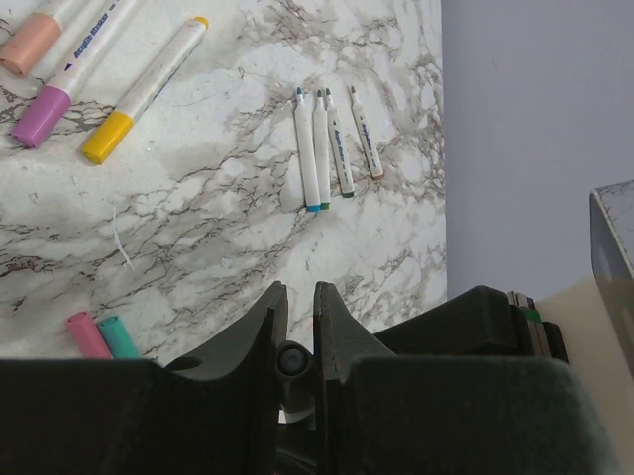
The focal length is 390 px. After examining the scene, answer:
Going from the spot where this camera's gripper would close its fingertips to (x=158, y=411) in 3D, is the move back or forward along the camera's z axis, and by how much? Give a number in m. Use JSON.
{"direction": "back", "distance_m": 0.113}

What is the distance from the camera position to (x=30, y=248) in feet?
0.627

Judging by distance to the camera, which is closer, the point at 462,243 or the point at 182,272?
the point at 182,272

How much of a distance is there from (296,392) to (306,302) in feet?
0.859

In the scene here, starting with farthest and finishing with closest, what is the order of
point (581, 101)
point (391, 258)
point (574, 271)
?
point (574, 271) → point (581, 101) → point (391, 258)

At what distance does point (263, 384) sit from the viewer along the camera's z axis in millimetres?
80

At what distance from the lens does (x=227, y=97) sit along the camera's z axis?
28.5 cm

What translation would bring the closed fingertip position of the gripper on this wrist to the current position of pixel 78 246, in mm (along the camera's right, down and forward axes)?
(-124, -16, 60)

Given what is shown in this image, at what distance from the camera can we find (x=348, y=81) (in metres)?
0.412

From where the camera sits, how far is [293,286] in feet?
1.174

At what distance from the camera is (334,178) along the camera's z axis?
400 millimetres

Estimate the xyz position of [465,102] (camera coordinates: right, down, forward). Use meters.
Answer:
(0.247, -0.240, 0.660)

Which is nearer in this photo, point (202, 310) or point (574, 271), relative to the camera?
point (202, 310)

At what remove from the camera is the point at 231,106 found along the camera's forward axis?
0.945 feet

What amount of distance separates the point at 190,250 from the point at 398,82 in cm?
37.8

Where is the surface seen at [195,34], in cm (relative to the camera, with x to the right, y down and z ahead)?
(-8.0, -13.4, 24.7)

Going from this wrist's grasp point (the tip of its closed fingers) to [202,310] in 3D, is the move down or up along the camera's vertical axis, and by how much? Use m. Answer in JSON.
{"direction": "down", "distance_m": 0.030}

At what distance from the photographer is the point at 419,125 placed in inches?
22.55

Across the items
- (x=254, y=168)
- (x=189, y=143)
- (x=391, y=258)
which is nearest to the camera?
(x=189, y=143)

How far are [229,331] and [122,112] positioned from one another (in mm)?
177

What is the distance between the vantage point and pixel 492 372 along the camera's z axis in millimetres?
34

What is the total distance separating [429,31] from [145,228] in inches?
21.36

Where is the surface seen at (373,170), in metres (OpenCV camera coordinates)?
(0.063, -0.085, 0.456)

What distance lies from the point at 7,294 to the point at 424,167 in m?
0.534

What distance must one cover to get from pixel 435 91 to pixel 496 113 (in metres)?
0.112

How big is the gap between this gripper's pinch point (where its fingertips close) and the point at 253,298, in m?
0.177

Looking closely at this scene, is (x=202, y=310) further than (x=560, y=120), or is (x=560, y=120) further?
(x=560, y=120)
